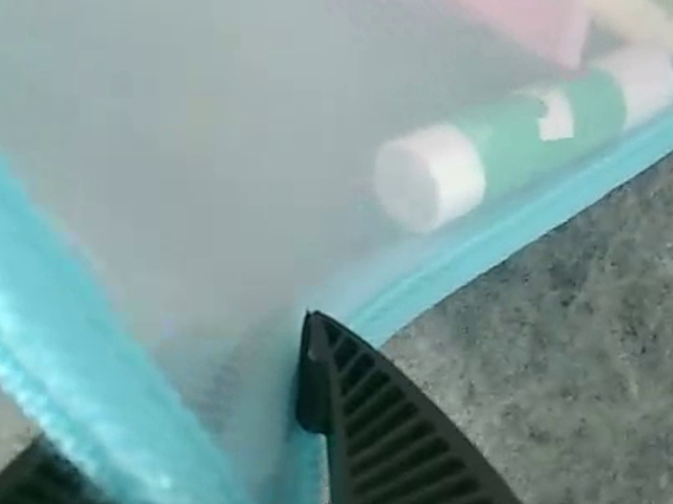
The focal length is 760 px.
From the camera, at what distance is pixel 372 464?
9.1 cm

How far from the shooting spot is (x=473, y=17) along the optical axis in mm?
177

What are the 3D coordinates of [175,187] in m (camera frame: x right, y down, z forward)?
(-0.035, -0.014, 0.162)

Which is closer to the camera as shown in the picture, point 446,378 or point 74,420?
point 74,420

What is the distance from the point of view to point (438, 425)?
3.83 inches

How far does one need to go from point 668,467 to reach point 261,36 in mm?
165

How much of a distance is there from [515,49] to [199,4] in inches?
2.91

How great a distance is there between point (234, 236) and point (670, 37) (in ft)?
0.403

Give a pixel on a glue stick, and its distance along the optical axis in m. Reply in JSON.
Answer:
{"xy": [522, 131], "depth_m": 0.177}

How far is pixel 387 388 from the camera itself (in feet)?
0.342

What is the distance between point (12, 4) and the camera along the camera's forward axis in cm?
15.0

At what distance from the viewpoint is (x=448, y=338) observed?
0.207 metres

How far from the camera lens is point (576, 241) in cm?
20.7

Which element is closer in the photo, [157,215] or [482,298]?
[157,215]

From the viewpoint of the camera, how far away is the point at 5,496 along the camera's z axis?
0.080 meters

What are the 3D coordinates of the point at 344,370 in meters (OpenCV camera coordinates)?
(0.001, 0.017, 0.111)

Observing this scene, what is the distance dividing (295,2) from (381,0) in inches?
0.79
